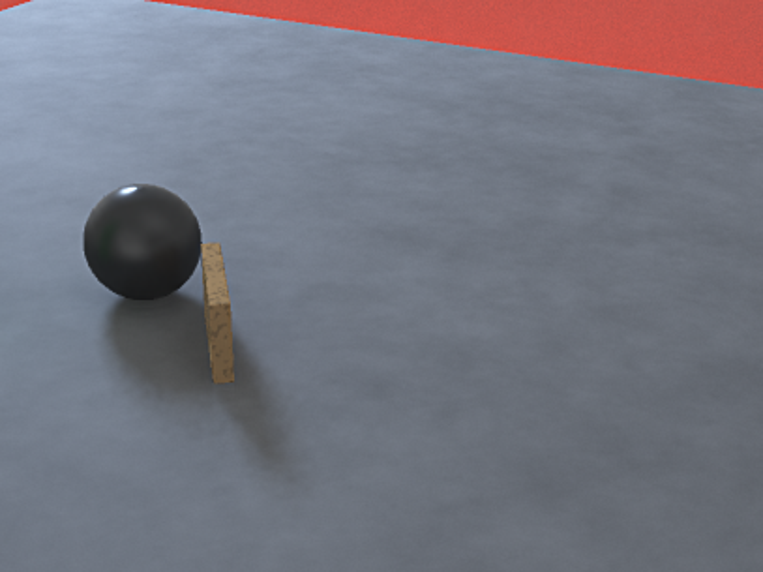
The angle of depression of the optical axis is 26°.
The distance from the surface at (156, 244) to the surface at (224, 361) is 98 mm.
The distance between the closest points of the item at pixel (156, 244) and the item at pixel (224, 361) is 14 mm.
